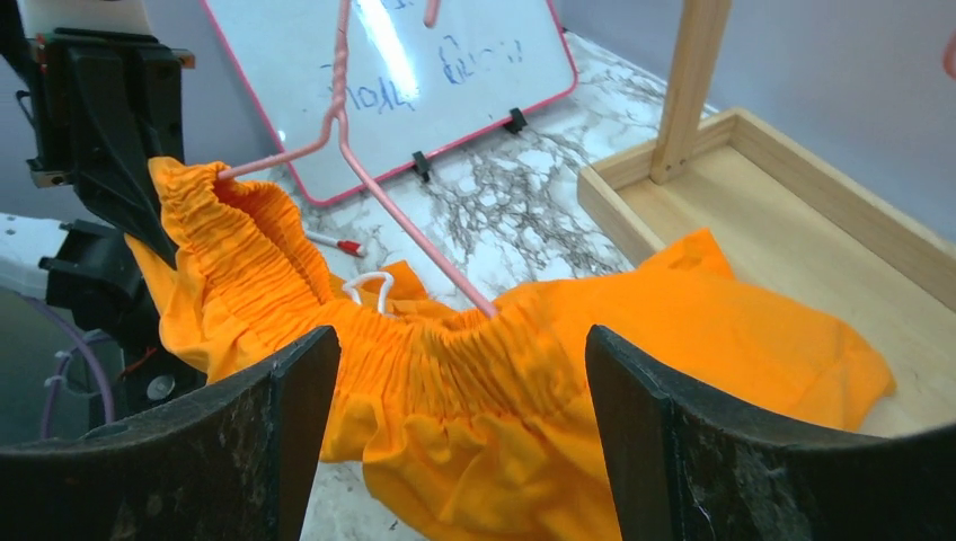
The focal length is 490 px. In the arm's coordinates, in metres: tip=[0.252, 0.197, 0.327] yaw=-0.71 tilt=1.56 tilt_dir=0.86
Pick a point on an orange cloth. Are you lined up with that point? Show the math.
Orange cloth: at (462, 417)
Where the gripper would land if lowered vertically: (482, 411)
Gap right in the picture ~ -0.008 m
Gap up in the picture ~ 0.001 m
Picture right, in the arm's axes = (cos(yaw), sin(yaw)) = (cos(-0.71), sin(-0.71)) = (0.758, -0.652)
Picture up, in the arm's axes = (-sin(yaw), cos(yaw)) = (0.652, 0.758)
Move = gap right * picture right + gap up * picture up = -0.008 * (0.758, -0.652) + 0.001 * (0.652, 0.758) = (-0.005, 0.006) m
New position = tip + move = (0.252, 0.197) + (-0.005, 0.006) = (0.247, 0.203) m
Distance to move = sqrt((-0.005)**2 + 0.006**2) = 0.008 m
Lined up (within 0.02 m)? 0.008 < 0.02, so yes
